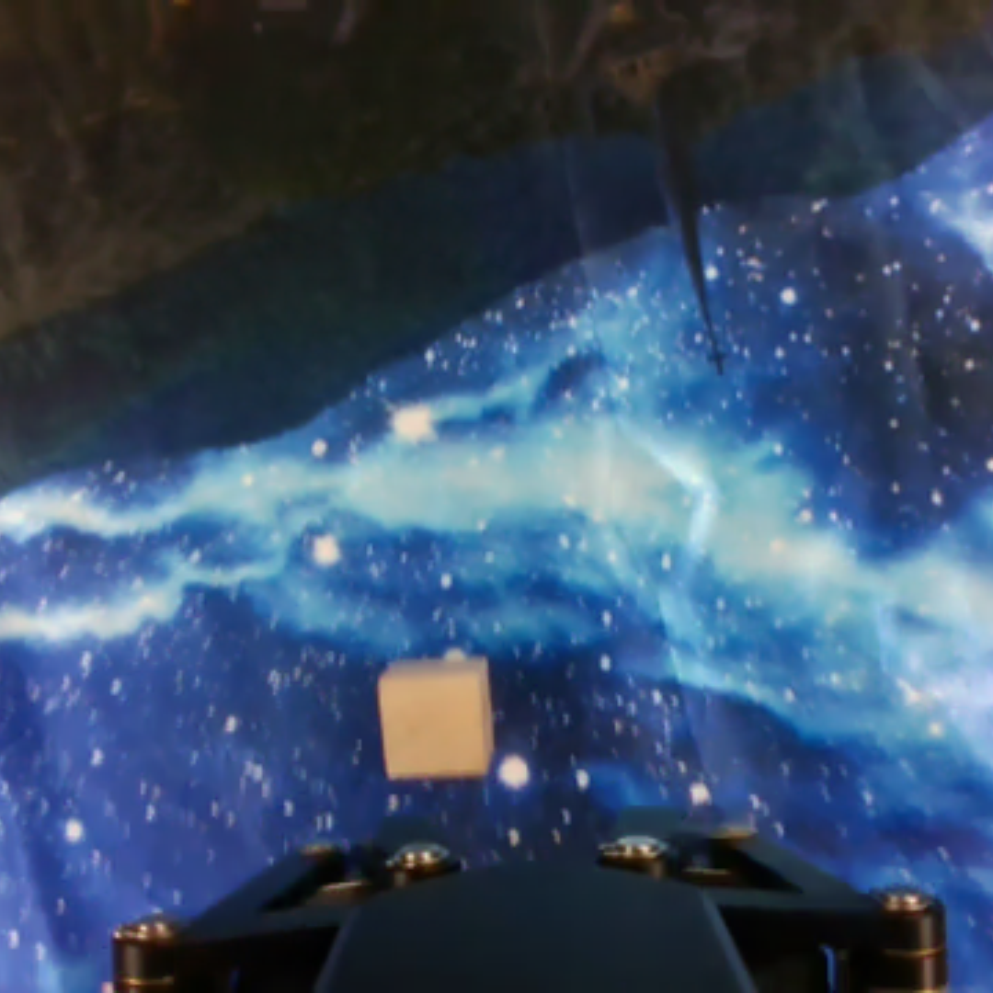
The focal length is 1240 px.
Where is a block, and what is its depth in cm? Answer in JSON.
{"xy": [437, 729], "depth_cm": 37.3}
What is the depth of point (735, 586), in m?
0.39
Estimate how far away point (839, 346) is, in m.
0.38
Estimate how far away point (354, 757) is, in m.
0.39
